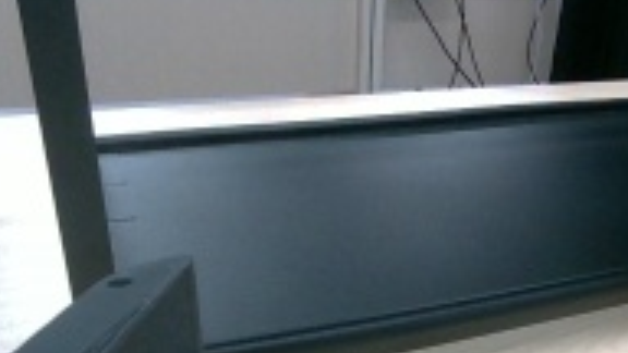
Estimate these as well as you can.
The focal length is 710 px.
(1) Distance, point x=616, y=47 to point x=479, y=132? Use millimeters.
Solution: 1122 millimeters
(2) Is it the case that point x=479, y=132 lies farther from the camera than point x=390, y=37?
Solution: no
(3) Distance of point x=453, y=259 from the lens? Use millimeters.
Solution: 240 millimeters
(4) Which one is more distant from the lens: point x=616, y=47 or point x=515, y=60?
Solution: point x=515, y=60
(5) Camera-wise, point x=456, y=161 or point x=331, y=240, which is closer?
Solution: point x=331, y=240
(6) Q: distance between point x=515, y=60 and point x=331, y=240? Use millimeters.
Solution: 1532 millimeters
